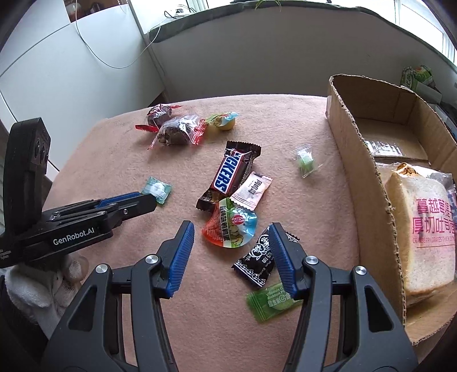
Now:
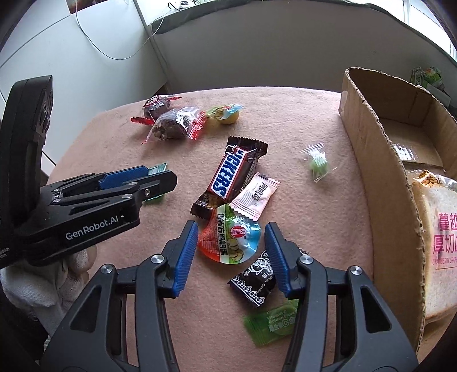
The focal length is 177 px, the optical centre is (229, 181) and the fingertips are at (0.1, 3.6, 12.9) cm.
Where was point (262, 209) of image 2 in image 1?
[257, 201]
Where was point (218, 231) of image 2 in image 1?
[221, 220]
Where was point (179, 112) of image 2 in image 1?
[182, 119]
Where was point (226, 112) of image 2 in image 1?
[224, 119]
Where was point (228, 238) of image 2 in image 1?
[230, 225]
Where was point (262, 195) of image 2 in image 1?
[257, 190]
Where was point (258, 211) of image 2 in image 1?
[254, 203]
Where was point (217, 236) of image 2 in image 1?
[220, 224]
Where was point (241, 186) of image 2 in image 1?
[239, 183]
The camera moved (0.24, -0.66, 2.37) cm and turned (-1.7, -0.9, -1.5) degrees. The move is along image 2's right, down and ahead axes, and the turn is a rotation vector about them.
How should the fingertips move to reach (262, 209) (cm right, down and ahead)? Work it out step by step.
Same point in image 1: (257, 201)
Lens distortion: small
Corrected for the turn = (257, 201) rotated by (1.7, 0.9, 1.5) degrees = (259, 197)
Shift in y = 197 - 209 = -12 px
Pixels from centre = 197 - 181 = 16 px
Depth = (focal length * move down - pixels from centre * move ahead) / shift = (177 * (-0.66) - 16 * 2.37) / (-12) = (-116.82 - 37.92) / (-12) = -154.74 / (-12) = 12.9 cm
Right of the camera = (x - centre x) * depth / focal length = (262 - 229) * 12.9 / 177 = 2.4 cm
Down from the camera = (y - centre y) * depth / focal length = (209 - 181) * 12.9 / 177 = 2.0 cm
Offset = (right, down, depth) - fingertips = (2.4, 2.0, 12.9) - (0.1, 3.6, 12.9) = (2.3, -1.6, 0.0) cm
Between the fingers? maybe
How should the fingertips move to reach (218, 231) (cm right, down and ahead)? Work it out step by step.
Same point in image 1: (221, 220)
Lens distortion: small
Corrected for the turn = (221, 220) rotated by (1.7, 0.9, 1.5) degrees = (223, 214)
Shift in y = 214 - 231 = -17 px
Pixels from centre = 214 - 181 = 33 px
Depth = (focal length * move down - pixels from centre * move ahead) / shift = (177 * (-0.66) - 33 * 2.37) / (-17) = (-116.82 - 78.21) / (-17) = -195.03 / (-17) = 11.5 cm
Right of the camera ≈ -0.7 cm
Down from the camera ≈ 3.4 cm
Offset = (right, down, depth) - fingertips = (-0.7, 3.4, 11.5) - (0.1, 3.6, 12.9) = (-0.8, -0.2, -1.4) cm
Between the fingers? yes
